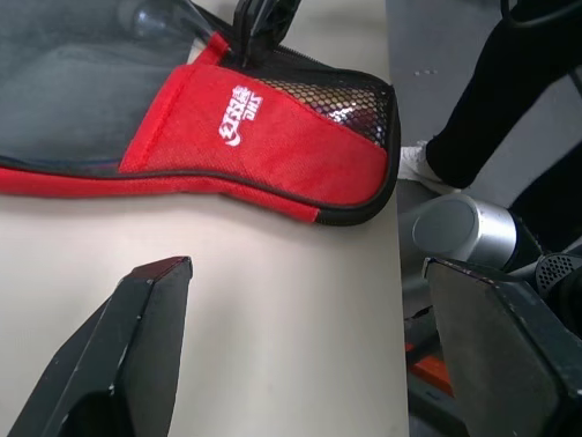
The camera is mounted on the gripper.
Q1. Tell me the distance from the viewpoint to point (109, 352).
A1. 6.2 cm.

Q2. Point (267, 46) is further than point (20, 153) by how much?
A2. 6.0 cm.

Q3. Would you say point (560, 369) lies more than 10 cm from where the camera is? Reply YES or NO.
A3. NO.

Q4. What's the camera's distance to point (125, 22)?
A4. 24.4 cm.

